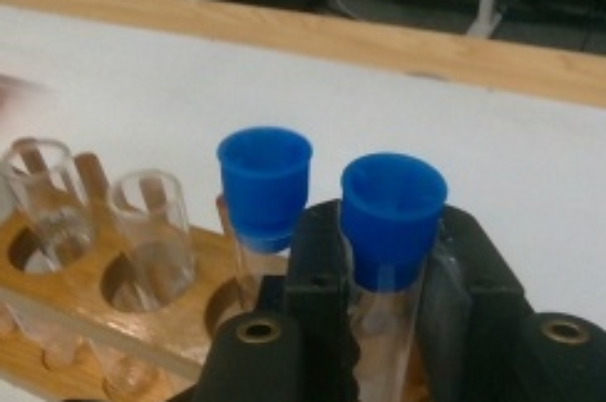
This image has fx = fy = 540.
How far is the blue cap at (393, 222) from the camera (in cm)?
8.1
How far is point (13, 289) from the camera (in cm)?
12.9
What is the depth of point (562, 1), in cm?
173.7
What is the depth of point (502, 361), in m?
0.07
